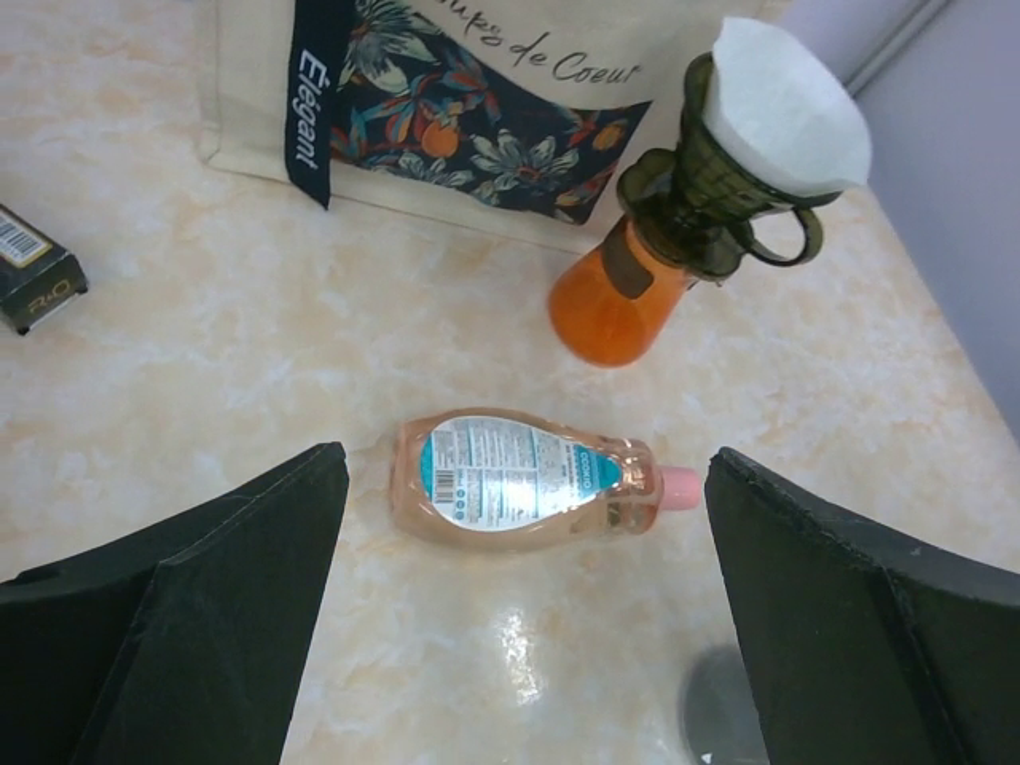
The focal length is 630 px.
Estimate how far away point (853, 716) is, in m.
0.081
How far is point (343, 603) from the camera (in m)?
0.348
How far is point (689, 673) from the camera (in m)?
0.402
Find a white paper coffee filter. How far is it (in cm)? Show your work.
Position in the image: (784, 118)
Opposite edges: (713, 49), (855, 184)
Size in the image = sqrt((855 - 713)^2 + (184 - 49)^2) = 196 px
Physical size ≈ 9.6 cm
Depth = focal length * physical size / size in the image = 630 * 9.6 / 196 = 30.9 cm
